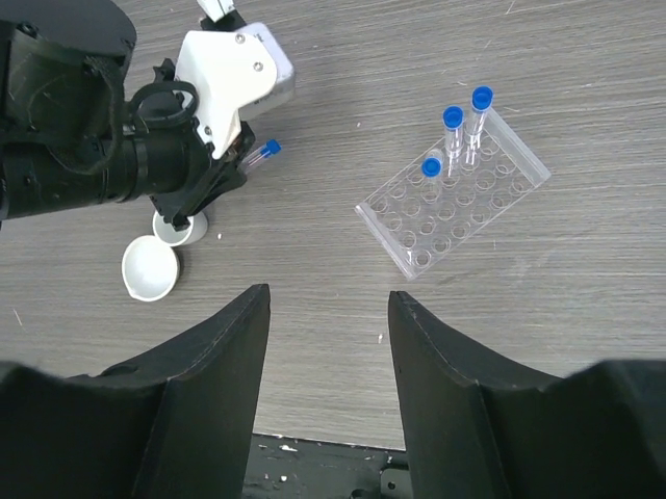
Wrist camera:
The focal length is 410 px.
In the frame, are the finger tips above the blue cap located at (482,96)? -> no
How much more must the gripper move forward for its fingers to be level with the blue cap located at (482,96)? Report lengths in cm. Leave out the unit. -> 16.2
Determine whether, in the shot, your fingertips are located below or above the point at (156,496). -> above
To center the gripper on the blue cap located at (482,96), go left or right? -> right
